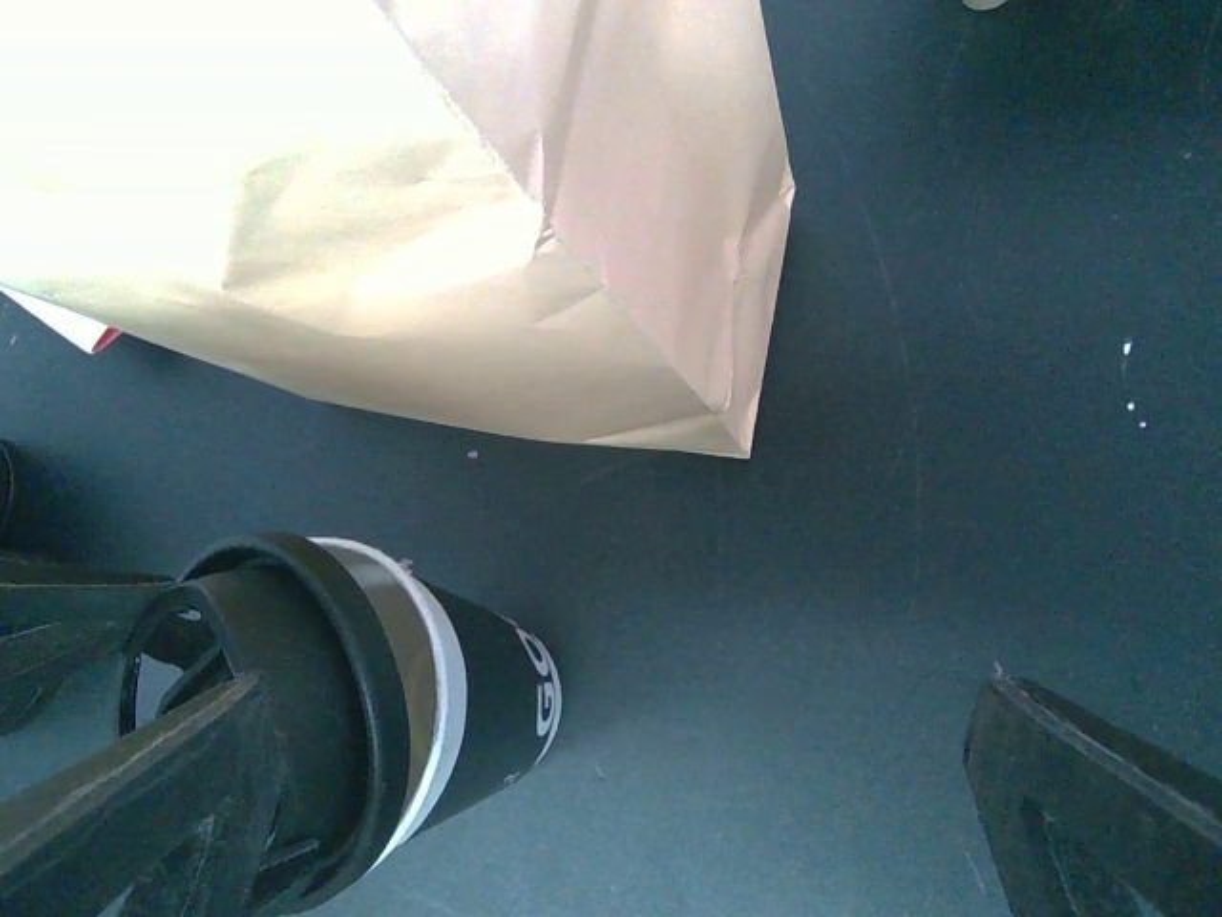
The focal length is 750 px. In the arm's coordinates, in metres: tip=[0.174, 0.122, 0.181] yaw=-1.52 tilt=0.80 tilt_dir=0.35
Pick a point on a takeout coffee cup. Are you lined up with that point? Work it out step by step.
Takeout coffee cup: pixel (413, 717)
Where the gripper would land if lowered vertically: (771, 707)
Offset right in the picture: about -0.068 m
Offset up in the picture: about -0.003 m
Picture right, in the arm's axes = (cos(yaw), sin(yaw)) = (cos(-1.52), sin(-1.52)) = (0.051, -0.999)
Picture up, in the arm's axes = (-sin(yaw), cos(yaw)) = (0.999, 0.051)
Move = offset right * picture right + offset up * picture up = -0.068 * (0.051, -0.999) + (-0.003) * (0.999, 0.051) = (-0.006, 0.068) m
Goal = tip + move = (0.174, 0.122) + (-0.006, 0.068) = (0.168, 0.190) m
Distance to move = sqrt((-0.006)^2 + 0.068^2) = 0.068 m
Lined up (within 0.02 m)? 0.068 >= 0.02, so no
